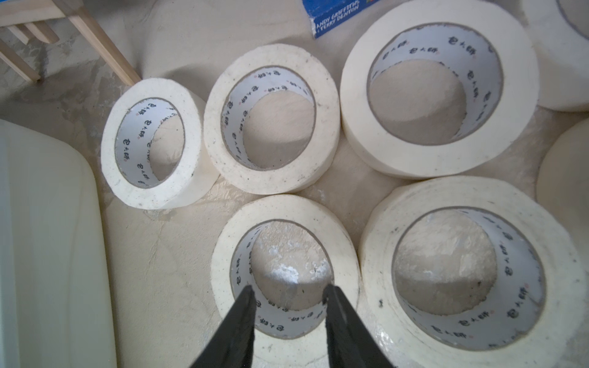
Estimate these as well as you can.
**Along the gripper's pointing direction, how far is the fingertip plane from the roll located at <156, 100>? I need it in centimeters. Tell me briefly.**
To be level with the roll located at <156, 100>, the gripper must still advance 14.8 cm.

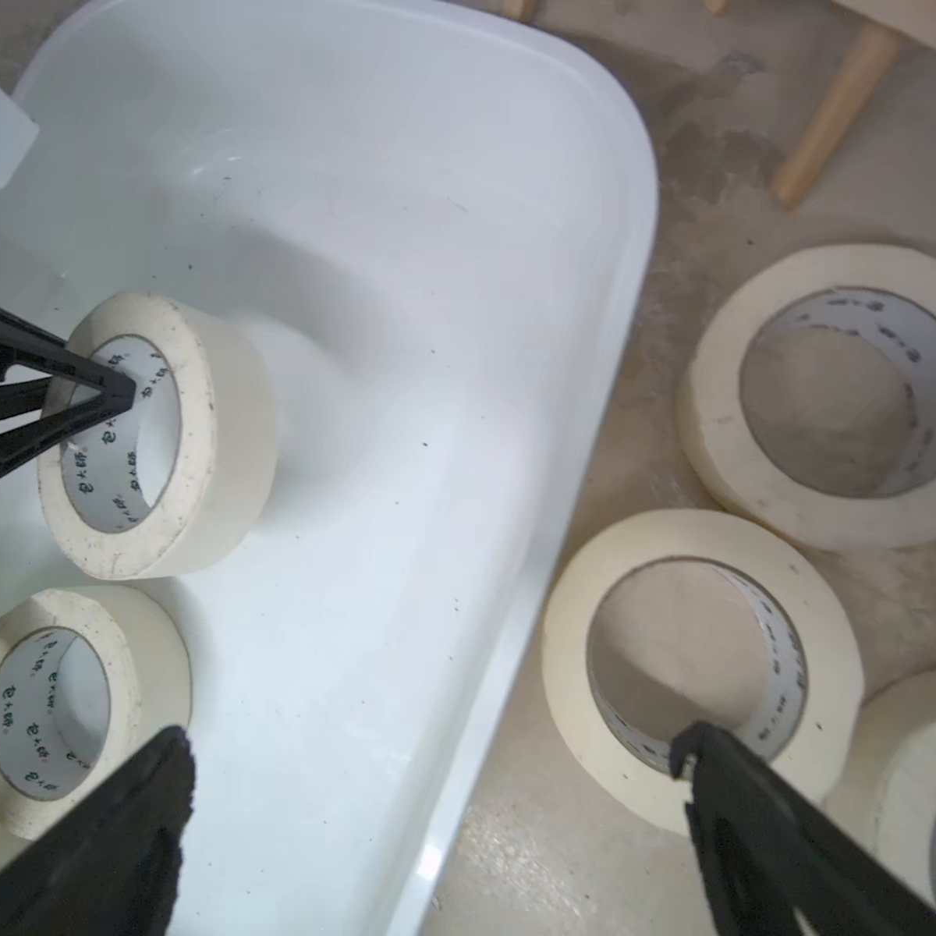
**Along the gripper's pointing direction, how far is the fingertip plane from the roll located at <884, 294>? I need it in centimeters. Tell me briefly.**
To be level with the roll located at <884, 294>, the gripper must still advance 15.8 cm.

